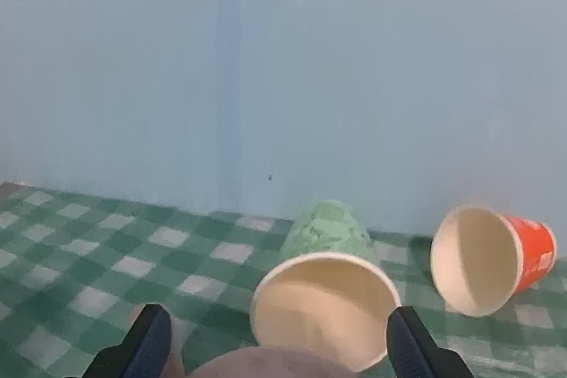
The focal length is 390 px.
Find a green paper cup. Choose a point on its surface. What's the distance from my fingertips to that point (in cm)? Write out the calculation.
Where the fingertips would meet: at (282, 321), depth: about 12.9 cm
Green paper cup: at (329, 299), depth: about 26.3 cm
Ahead = object depth - fingertip depth = 26.3 - 12.9 = 13.4 cm
Right of the fingertips: about 3.4 cm
Down from the fingertips: about 2.2 cm
Distance = sqrt(ahead^2 + right^2 + down^2) = sqrt(13.4^2 + 3.4^2 + 2.2^2) = 14.0 cm
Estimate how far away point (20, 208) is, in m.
0.397
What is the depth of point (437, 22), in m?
0.283
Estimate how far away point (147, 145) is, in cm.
40.1
